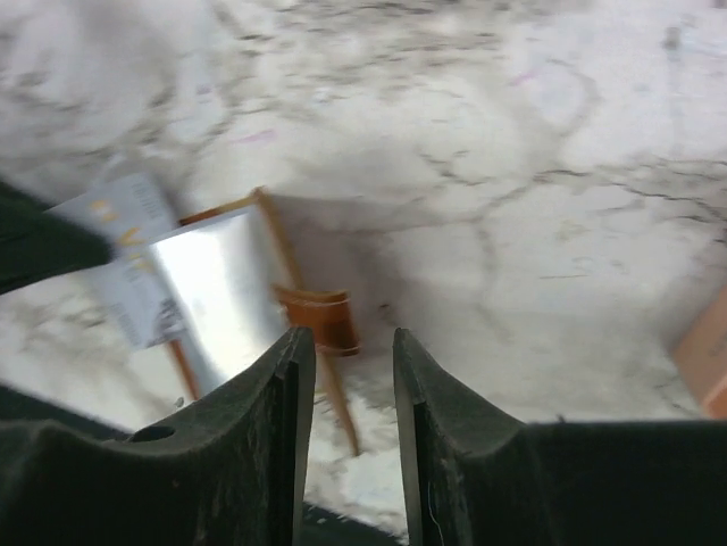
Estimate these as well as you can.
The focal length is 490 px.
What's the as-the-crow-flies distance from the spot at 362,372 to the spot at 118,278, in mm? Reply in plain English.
distance from the spot at 362,372 to the spot at 118,278 is roughly 133 mm
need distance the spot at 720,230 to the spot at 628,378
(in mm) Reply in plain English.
The estimated distance from the spot at 628,378 to the spot at 720,230 is 67 mm.
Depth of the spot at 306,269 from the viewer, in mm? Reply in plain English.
From where the picture was taken, the spot at 306,269 is about 239 mm away.
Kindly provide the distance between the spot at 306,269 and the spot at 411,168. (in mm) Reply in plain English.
The spot at 306,269 and the spot at 411,168 sit about 70 mm from each other.
